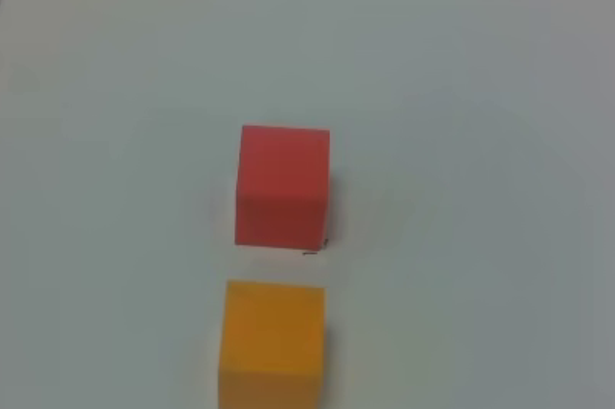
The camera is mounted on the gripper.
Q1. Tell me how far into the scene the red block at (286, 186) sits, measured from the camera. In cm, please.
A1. 41.0 cm from the camera.

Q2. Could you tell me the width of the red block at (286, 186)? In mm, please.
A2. Around 40 mm, I'd say.

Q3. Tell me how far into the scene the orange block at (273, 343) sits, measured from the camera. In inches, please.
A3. I'd estimate 14.4 in.

